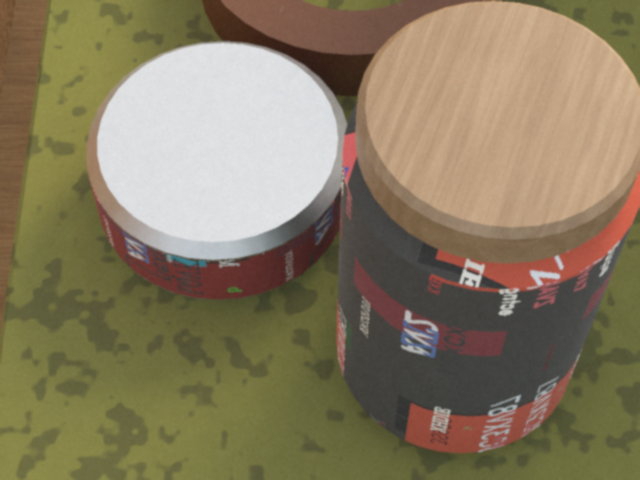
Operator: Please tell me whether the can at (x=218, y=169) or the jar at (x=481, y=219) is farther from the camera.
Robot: the can
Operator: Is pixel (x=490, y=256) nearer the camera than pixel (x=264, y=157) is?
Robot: yes
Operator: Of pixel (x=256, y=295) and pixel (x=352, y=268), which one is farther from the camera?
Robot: pixel (x=256, y=295)
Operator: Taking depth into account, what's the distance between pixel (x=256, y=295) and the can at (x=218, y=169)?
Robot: around 0.044 m
